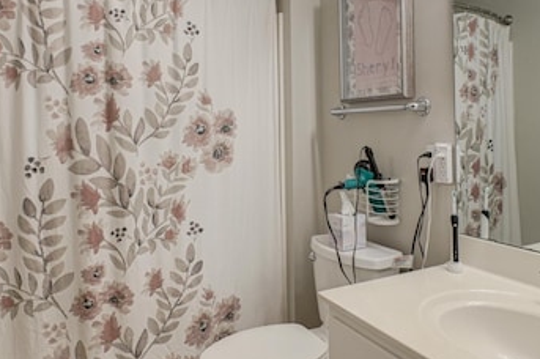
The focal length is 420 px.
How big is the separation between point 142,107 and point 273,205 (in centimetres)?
79

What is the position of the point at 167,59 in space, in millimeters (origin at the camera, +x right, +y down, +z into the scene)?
(-453, -547, 1861)

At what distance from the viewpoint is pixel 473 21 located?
1.30 m

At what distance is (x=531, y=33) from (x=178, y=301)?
67.5 inches

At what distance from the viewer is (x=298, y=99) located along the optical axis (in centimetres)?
207

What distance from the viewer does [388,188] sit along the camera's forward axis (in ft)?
5.49

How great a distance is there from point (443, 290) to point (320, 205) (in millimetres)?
984

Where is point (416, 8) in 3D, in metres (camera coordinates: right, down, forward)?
(0.55, -0.64, 1.48)

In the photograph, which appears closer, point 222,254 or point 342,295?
point 342,295

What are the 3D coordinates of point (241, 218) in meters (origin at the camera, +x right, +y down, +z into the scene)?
(-0.13, 0.17, 2.09)

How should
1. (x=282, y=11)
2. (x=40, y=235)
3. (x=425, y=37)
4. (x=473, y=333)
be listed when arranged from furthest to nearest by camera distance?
(x=282, y=11)
(x=40, y=235)
(x=425, y=37)
(x=473, y=333)

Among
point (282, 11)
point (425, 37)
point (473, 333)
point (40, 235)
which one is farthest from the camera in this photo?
point (282, 11)

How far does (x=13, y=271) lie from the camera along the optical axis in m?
1.73

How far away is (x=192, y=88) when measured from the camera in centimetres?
192

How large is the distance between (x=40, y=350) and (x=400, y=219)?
1.48 meters

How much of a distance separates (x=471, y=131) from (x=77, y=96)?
150 centimetres

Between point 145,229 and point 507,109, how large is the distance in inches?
57.8

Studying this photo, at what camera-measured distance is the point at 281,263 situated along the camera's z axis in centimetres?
221

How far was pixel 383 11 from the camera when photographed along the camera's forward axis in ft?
5.31

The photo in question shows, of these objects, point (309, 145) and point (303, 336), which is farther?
point (309, 145)

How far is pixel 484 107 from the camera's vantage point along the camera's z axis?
1305 mm

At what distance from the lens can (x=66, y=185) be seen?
1762 mm

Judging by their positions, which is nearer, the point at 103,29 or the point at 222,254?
the point at 103,29
